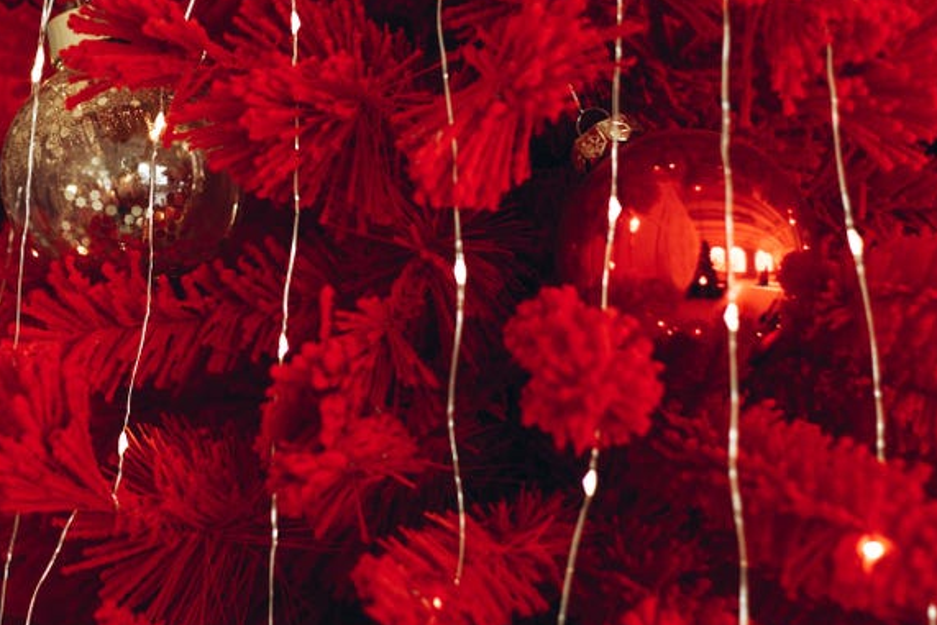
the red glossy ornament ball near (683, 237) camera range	67.7 cm.
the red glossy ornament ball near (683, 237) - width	6.3 cm.
